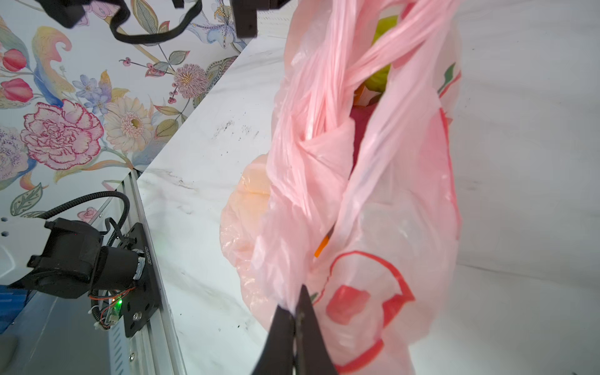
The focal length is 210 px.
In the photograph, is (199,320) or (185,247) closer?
(199,320)

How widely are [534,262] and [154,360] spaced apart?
0.444 metres

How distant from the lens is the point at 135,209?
1.631 ft

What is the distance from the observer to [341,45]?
0.085 m

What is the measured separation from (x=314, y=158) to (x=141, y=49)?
24.52 inches

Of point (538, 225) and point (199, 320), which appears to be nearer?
point (538, 225)

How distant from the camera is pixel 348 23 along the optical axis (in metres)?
0.082

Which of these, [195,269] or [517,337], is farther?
[195,269]

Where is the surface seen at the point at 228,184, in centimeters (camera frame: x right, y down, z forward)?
(-11.5, 0.7, 37.2)

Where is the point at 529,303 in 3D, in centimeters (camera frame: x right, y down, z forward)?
(17.6, 8.6, 15.6)

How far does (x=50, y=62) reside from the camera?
42.6cm

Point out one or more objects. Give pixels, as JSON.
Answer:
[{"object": "magenta fruit", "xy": [357, 126]}, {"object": "knot", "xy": [320, 143]}, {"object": "red-outlined fruit motif", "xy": [347, 302]}, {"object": "green fruit", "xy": [382, 76]}]

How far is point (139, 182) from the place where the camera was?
0.544m

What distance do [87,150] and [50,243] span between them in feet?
1.160

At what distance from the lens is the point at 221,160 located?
1.350 ft

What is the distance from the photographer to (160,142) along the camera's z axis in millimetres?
619

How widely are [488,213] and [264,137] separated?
0.312m

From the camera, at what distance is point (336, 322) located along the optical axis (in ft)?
0.269
